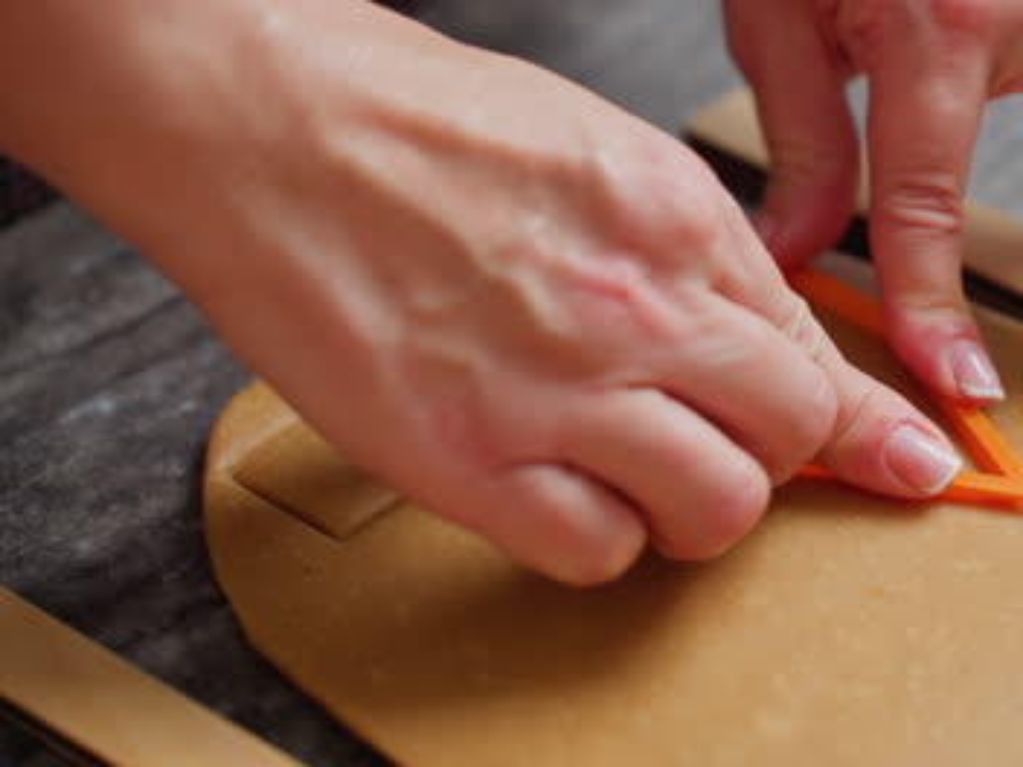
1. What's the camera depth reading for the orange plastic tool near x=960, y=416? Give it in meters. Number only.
0.344
